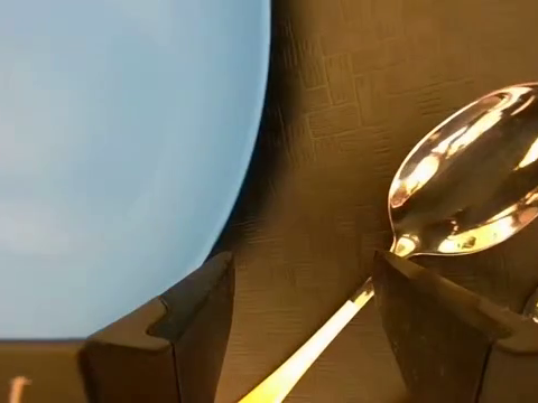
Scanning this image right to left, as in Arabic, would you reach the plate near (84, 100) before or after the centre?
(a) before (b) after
(b)
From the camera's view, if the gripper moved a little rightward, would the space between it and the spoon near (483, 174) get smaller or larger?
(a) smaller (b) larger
(a)
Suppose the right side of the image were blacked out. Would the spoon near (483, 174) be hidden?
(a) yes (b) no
(a)
